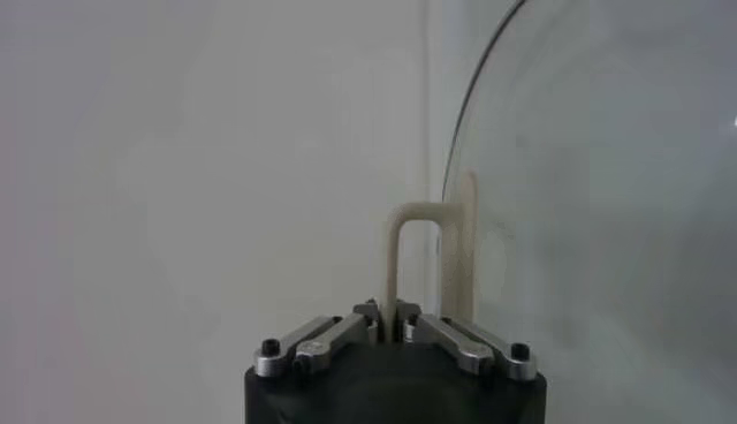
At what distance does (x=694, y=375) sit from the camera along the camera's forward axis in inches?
6.10

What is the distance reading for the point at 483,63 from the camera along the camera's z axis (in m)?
0.337

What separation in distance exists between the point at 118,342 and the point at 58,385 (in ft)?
0.346

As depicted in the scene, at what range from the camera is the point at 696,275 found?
15.2 cm

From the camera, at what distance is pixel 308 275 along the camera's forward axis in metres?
0.557

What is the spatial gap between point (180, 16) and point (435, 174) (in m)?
0.409

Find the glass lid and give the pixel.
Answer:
(576, 207)

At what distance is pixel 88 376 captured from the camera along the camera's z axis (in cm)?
54.7

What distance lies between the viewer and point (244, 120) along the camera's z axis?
531 millimetres

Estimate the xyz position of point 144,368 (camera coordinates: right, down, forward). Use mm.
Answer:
(-332, 227, 552)

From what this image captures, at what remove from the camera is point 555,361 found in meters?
0.246

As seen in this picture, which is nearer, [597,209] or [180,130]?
[597,209]

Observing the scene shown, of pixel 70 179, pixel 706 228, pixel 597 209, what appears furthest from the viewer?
pixel 70 179

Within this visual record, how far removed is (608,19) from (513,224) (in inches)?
5.80

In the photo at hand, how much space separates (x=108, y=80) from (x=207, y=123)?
0.469 feet

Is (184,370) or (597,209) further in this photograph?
(184,370)

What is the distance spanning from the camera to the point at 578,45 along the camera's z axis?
21.1cm

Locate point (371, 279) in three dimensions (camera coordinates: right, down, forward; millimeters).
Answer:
(1, 97, 564)
